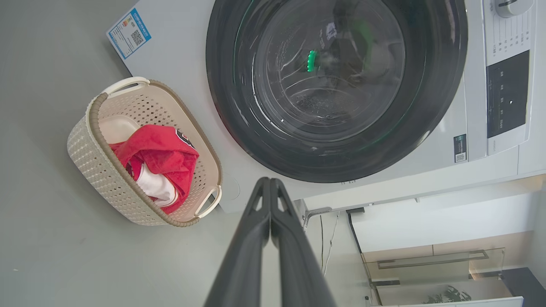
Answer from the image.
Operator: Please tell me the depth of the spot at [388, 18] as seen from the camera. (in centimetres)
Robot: Approx. 36.8 cm
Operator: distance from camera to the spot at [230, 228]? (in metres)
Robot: Approx. 0.741 m
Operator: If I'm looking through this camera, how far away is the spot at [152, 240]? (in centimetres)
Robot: Approx. 45.8 cm
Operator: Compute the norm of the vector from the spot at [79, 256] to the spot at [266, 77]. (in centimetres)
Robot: Approx. 48.4 cm
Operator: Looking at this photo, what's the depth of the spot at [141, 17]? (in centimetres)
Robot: Approx. 43.5 cm
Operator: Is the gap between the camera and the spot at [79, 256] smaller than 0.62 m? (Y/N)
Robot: Y
